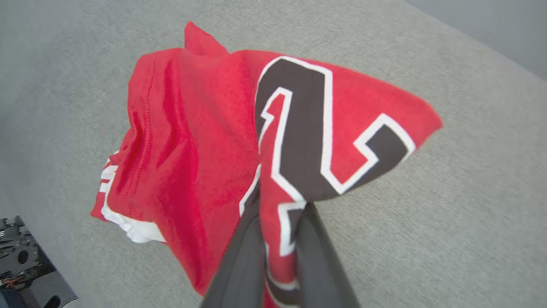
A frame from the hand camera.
**How far is the surface at column 102, row 11 to the surface at column 475, row 290?
Options: 219.1 cm | 45.6 cm | 100.0 cm**
45.6 cm

**What depth does the camera see the surface at column 102, row 11 at?
Options: 15.9 cm | 24.4 cm | 37.5 cm**
24.4 cm

**is the camera less than 6 cm away from the surface at column 475, row 290
Options: Yes | No**
No

**Please compute the straight-line distance between the surface at column 186, row 10 and the surface at column 74, row 133.
Options: 17.4 cm | 33.3 cm**
17.4 cm

**From the camera's point of view, is the surface at column 186, row 10 or the surface at column 403, row 246 farther away?
Options: the surface at column 186, row 10 | the surface at column 403, row 246**
the surface at column 186, row 10

**Give me the range from the camera to the surface at column 441, row 25.
Options: 58.2 cm | 98.1 cm | 34.5 cm | 20.5 cm**
20.5 cm

